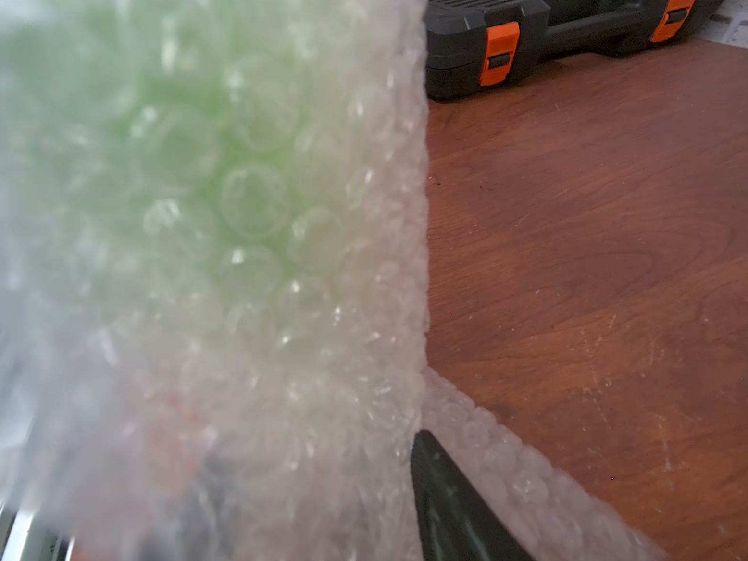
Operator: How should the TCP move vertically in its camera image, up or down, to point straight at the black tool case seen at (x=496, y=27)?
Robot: up
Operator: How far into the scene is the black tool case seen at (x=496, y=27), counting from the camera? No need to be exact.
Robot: about 316 mm
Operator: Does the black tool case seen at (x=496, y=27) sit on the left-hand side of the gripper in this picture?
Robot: no
